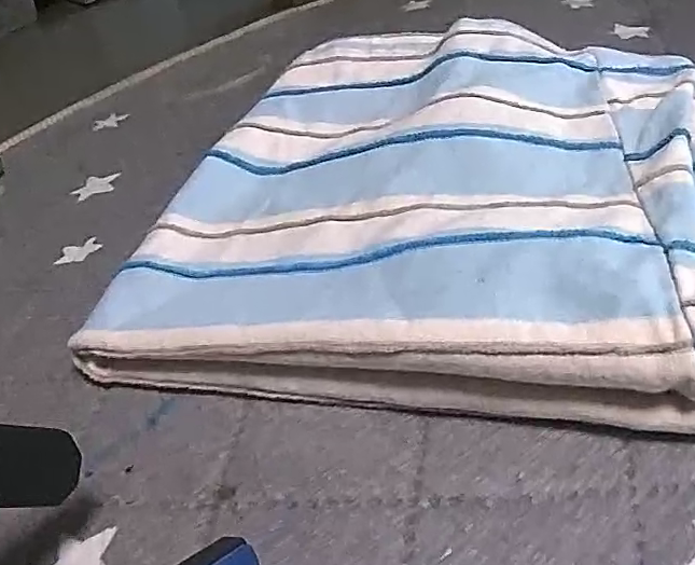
What's the range from the camera to the surface at (394, 336)? Answer: 207mm
In the actual world, the surface at (68, 92) is how far from the surface at (274, 253)? Answer: 2912mm
Can you tell me whether the surface at (620, 472) or the surface at (21, 251) is closer to the camera? Answer: the surface at (620, 472)
100mm: is the surface at (274, 253) farther than that from the camera? (Y/N) Answer: Y
How far away does the surface at (436, 494) sit from the point where this was shot? Answer: 198mm
